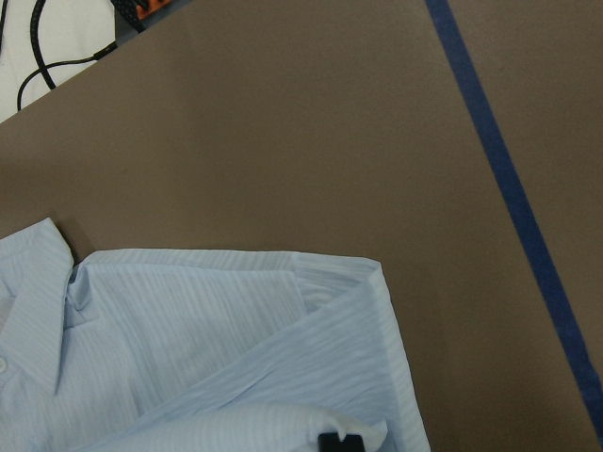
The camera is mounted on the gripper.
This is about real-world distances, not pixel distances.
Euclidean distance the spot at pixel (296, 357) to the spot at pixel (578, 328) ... 143 millimetres
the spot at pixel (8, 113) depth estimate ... 469 millimetres
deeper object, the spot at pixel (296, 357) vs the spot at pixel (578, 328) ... The spot at pixel (296, 357)
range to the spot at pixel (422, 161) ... 230 millimetres
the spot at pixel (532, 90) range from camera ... 213 millimetres
